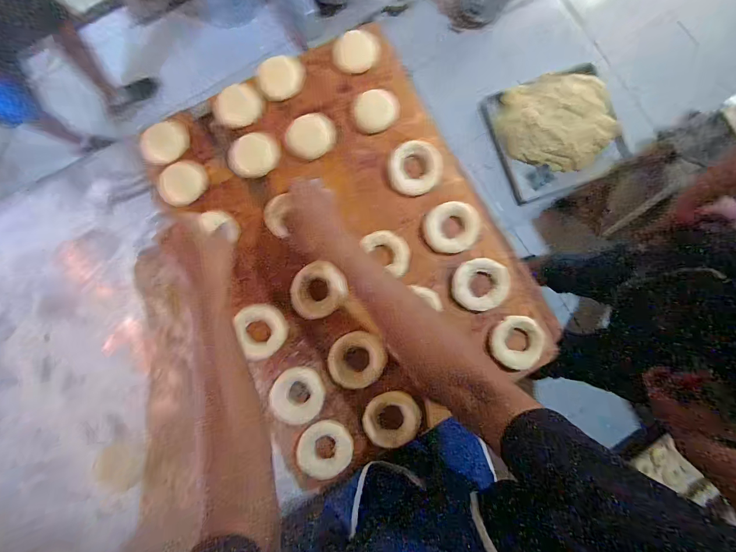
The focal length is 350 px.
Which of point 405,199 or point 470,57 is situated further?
point 470,57

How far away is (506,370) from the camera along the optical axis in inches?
20.82

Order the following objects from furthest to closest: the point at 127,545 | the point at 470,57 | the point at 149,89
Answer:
the point at 470,57
the point at 149,89
the point at 127,545

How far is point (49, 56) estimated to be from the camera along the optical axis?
1170 mm

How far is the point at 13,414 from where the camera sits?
52.3 centimetres

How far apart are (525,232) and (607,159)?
0.43m

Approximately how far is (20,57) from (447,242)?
149.4 centimetres

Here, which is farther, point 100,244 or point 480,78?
point 480,78

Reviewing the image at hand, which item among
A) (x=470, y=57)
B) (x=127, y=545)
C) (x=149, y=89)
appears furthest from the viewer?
(x=470, y=57)

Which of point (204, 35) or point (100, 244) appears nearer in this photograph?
point (100, 244)

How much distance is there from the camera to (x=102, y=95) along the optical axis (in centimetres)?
133.7

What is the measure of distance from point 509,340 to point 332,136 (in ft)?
1.36

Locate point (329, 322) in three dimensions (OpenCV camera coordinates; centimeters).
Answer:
(-5.7, 6.9, 51.7)

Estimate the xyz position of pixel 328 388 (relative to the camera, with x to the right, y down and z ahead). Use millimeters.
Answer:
(-58, 163, 509)

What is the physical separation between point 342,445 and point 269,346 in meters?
0.18

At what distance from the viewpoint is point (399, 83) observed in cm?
55.3

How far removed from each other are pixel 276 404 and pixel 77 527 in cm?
36.2

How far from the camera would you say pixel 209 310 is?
0.53 meters

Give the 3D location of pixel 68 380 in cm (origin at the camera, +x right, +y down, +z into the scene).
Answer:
(-45.1, 15.7, 52.8)

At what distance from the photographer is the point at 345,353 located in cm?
50.8

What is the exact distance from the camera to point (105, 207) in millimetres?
544

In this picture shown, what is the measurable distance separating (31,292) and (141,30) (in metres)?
1.34

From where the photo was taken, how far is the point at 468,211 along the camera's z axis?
52.0 cm
